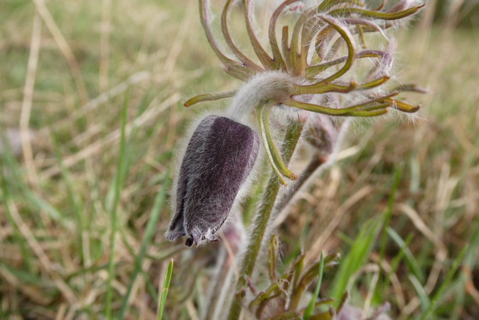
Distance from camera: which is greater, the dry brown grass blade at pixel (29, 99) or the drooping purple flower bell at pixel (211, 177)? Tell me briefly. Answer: Farther: the dry brown grass blade
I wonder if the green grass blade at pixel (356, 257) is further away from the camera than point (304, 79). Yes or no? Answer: yes
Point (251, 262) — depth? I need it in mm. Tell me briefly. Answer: Maybe 128 mm.
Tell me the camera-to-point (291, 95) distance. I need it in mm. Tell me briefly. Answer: I'd estimate 113 mm.
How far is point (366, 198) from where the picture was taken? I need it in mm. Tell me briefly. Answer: Around 213 mm.
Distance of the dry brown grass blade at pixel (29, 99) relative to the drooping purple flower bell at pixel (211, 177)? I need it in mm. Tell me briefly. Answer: roughly 133 mm
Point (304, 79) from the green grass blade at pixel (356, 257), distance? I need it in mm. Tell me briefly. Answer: They're about 62 mm apart.
